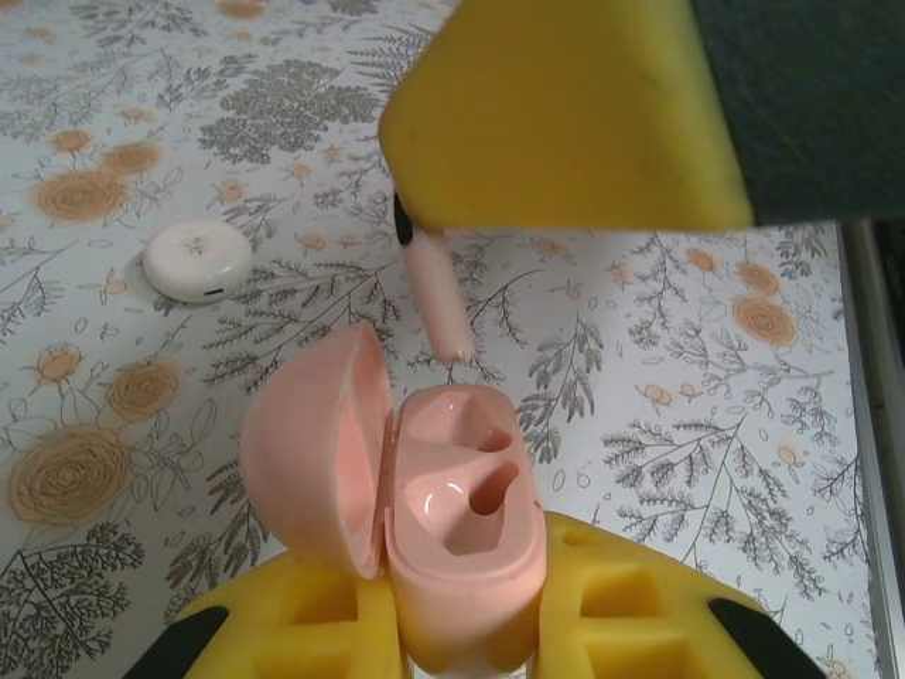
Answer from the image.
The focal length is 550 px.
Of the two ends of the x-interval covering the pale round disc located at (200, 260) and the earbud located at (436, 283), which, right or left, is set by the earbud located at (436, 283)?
right
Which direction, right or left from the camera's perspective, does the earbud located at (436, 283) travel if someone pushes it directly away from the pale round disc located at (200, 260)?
right
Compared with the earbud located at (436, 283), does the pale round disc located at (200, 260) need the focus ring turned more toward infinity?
yes
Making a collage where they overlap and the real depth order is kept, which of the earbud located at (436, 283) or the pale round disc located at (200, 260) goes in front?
the earbud
